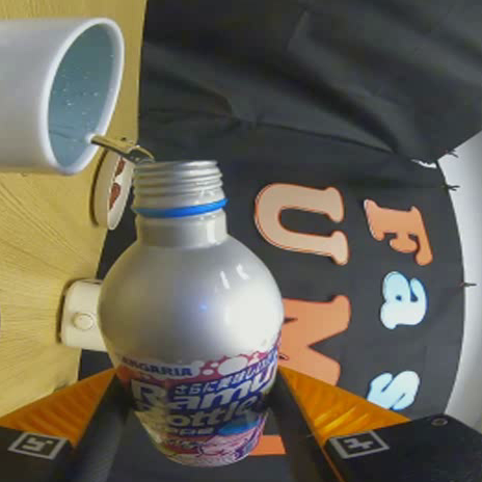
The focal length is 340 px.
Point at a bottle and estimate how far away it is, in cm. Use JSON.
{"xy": [188, 296], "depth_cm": 9.6}
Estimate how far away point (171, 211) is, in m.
0.096
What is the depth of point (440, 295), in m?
1.038
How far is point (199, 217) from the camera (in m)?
0.098
